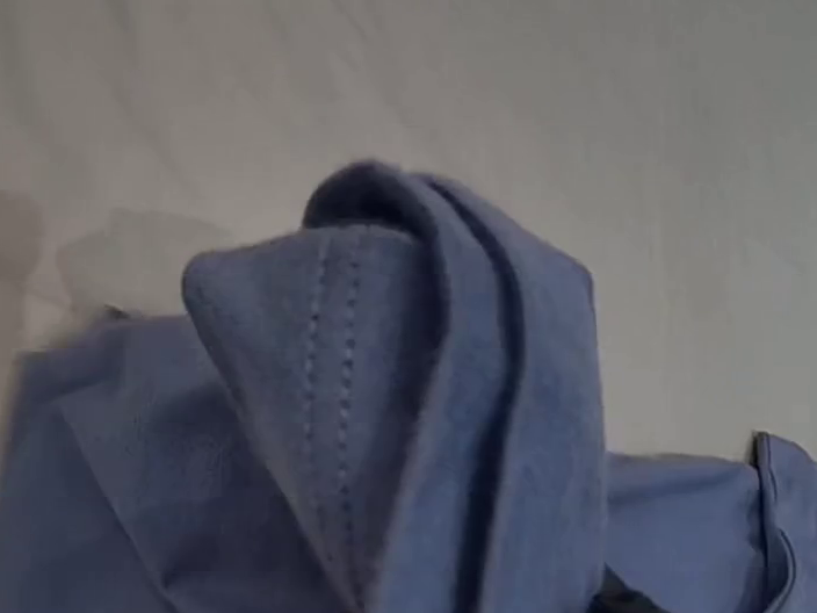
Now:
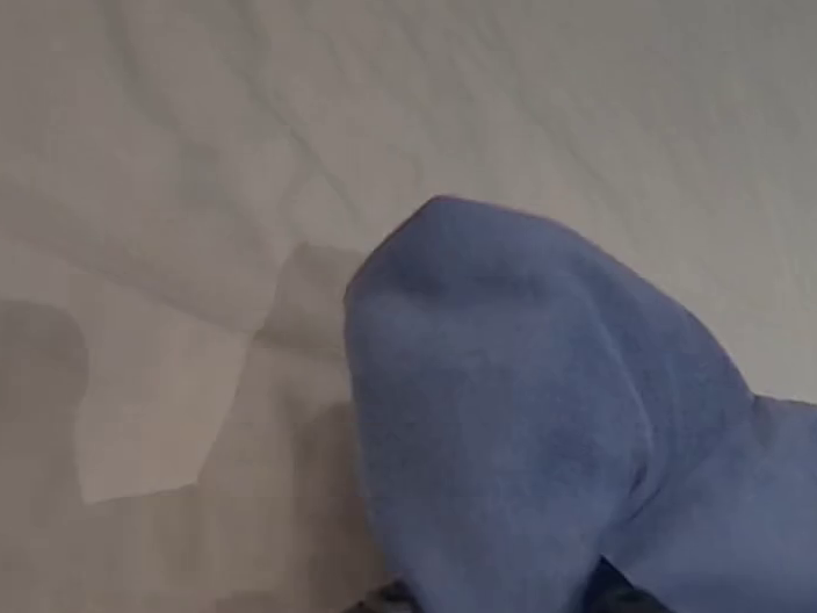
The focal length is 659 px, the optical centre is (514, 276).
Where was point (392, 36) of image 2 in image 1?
[260, 35]
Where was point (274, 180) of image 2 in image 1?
[131, 184]
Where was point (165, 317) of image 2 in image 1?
[33, 307]
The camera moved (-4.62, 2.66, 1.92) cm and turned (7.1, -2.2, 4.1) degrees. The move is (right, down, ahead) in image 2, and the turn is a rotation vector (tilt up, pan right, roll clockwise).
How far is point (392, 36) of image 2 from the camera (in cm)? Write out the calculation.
In image 1: (260, 35)
Lens distortion: too large to triangulate
Depth ≈ 20.4 cm
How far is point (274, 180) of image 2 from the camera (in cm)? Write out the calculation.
In image 1: (131, 184)
Lens distortion: too large to triangulate
Depth ≈ 15.9 cm
